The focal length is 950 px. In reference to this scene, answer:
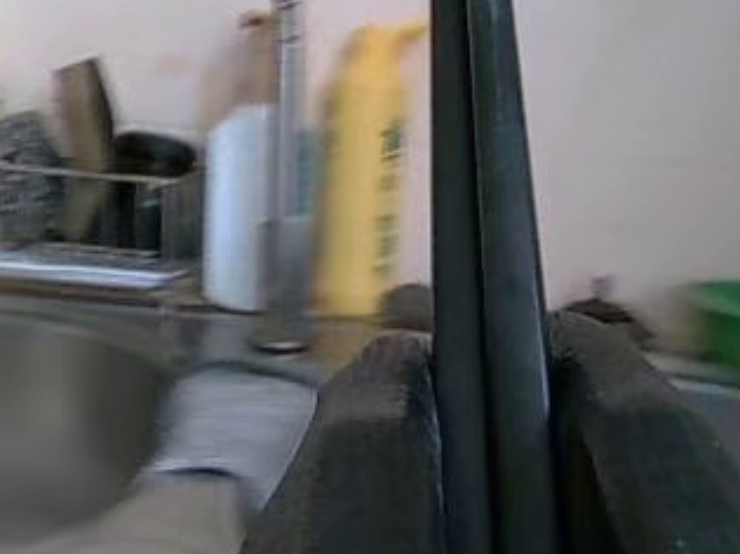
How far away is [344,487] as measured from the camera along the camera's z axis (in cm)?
6.7

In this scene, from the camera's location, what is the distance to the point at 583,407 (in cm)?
7.5

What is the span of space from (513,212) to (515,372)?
0.054 feet

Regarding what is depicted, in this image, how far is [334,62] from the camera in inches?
25.74

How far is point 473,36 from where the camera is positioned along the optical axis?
0.100 meters

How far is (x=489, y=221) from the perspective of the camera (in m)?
0.089

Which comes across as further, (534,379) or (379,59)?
(379,59)

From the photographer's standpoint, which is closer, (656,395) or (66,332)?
(656,395)

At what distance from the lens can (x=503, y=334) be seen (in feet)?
0.270

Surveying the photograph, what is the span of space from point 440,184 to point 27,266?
1.897 ft

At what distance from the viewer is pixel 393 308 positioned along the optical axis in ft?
2.111

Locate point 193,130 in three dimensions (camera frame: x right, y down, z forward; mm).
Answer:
(-124, -103, 678)

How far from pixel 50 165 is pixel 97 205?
39 millimetres

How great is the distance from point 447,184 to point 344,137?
0.539 metres

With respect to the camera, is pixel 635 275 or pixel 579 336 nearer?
pixel 579 336

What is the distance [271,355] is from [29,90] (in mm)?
279

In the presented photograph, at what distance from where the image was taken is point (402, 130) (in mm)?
641

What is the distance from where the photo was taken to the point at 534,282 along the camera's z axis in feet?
0.282

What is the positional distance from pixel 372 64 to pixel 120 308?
229mm

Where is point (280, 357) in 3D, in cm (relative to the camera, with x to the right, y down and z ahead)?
(-5.2, 4.8, 56.1)

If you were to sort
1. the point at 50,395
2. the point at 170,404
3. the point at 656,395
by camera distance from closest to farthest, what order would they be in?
the point at 656,395 → the point at 170,404 → the point at 50,395

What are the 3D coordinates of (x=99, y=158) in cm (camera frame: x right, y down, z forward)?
(-16.9, -7.4, 60.3)

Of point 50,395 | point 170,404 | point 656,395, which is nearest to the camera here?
point 656,395
